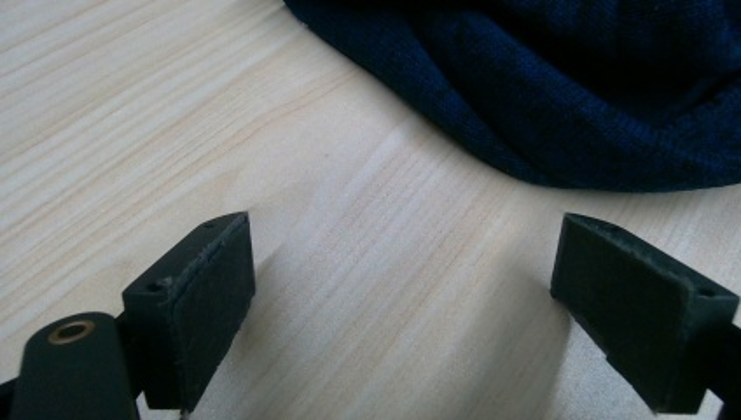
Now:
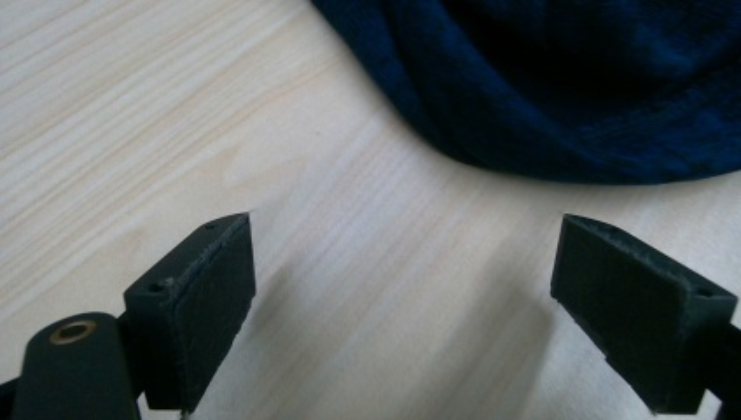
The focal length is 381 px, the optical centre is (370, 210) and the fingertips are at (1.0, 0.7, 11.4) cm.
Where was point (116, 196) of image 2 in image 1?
[103, 221]
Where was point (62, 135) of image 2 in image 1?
[46, 154]
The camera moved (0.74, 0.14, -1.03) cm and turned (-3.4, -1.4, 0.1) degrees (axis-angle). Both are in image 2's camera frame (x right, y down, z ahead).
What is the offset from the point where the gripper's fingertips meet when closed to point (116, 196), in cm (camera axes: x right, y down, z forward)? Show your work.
Match in image 1: (103, 221)
Lens distortion: small
Corrected for the turn = (103, 221) rotated by (3.4, 1.4, -0.1) degrees = (117, 199)
Disparity in y = 199 - 196 = 3 px, too small to triangulate
Depth ≈ 12.7 cm
Right of the camera = (x - centre x) × depth / focal length = (116 - 370) × 12.7 / 381 = -8.5 cm
Down from the camera = (y - centre y) × depth / focal length = (196 - 210) × 12.7 / 381 = -0.5 cm
From the fingertips = (right, down, depth) - fingertips = (-8.5, -0.5, 12.7) - (1.0, 0.7, 11.4) = (-9.5, -1.2, 1.3) cm
Would closing now pinch that exact spot? no
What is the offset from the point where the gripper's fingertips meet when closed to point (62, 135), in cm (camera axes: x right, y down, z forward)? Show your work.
Match in image 1: (46, 154)
Lens distortion: small
Corrected for the turn = (46, 154) rotated by (3.4, 1.4, -0.1) degrees = (58, 133)
Disparity in x = 58 - 62 = -4 px, too small to triangulate
Depth ≈ 13.7 cm
Right of the camera = (x - centre x) × depth / focal length = (62 - 370) × 13.7 / 381 = -11.1 cm
Down from the camera = (y - centre y) × depth / focal length = (135 - 210) × 13.7 / 381 = -2.7 cm
From the fingertips = (right, down, depth) - fingertips = (-11.1, -2.7, 13.7) - (1.0, 0.7, 11.4) = (-12.1, -3.4, 2.3) cm
Would closing now pinch that exact spot? no
